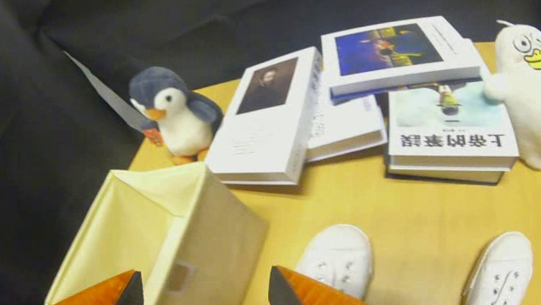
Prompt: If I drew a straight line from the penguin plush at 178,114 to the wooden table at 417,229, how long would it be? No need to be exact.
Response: 43 centimetres

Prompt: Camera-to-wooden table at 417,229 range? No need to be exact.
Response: 30 centimetres

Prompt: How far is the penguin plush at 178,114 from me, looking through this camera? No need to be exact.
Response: 48 centimetres

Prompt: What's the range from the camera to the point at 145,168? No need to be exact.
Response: 68 centimetres

